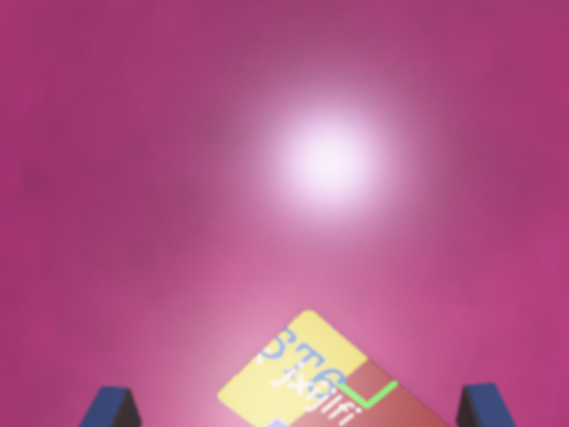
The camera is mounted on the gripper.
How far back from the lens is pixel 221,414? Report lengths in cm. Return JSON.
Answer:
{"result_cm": 17.5}
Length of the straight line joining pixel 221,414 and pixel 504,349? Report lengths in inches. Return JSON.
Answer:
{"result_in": 4.5}
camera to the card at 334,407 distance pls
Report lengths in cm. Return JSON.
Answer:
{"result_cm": 16.8}
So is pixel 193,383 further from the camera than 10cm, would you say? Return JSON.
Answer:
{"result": true}
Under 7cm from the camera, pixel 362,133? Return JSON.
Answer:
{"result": false}
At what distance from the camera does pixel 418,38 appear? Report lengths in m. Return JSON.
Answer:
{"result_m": 0.138}
